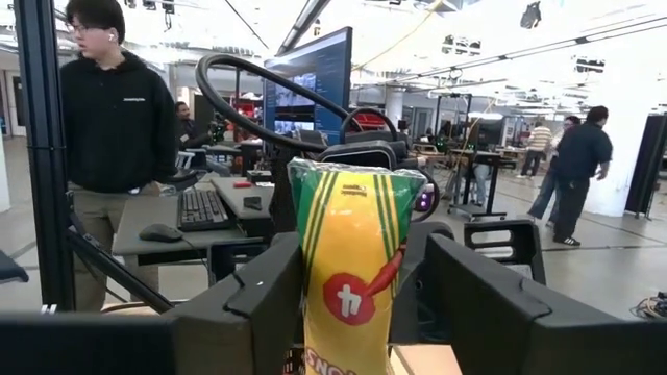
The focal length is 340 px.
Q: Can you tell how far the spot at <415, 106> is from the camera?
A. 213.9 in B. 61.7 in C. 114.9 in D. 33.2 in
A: A
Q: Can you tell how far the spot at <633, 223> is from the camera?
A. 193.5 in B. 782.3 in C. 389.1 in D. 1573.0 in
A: A
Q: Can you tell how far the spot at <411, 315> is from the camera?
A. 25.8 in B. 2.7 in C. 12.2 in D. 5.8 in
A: D
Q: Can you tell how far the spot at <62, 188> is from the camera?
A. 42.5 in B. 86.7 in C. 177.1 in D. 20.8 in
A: D
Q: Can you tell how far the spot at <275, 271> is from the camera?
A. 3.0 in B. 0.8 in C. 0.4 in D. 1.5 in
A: A
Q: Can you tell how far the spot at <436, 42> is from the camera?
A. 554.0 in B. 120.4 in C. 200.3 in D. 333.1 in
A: C
